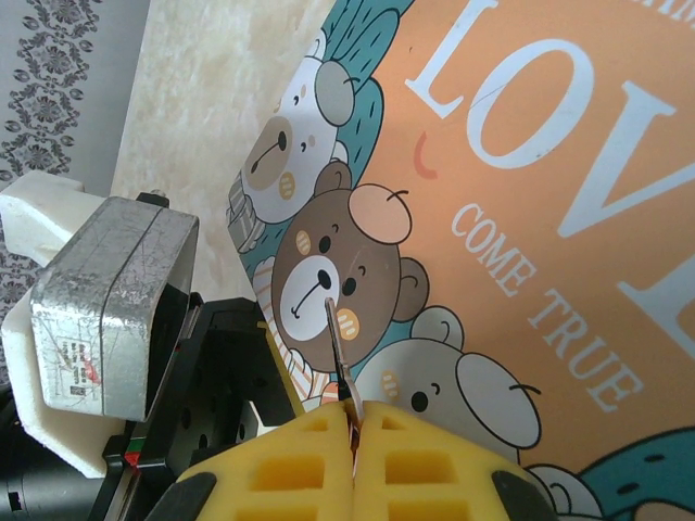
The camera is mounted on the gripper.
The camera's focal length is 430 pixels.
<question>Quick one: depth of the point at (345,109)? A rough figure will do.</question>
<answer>Looks like 12cm.</answer>
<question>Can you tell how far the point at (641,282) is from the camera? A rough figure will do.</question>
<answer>6cm from the camera.</answer>
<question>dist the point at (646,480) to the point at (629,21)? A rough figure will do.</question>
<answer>The distance is about 7cm.</answer>
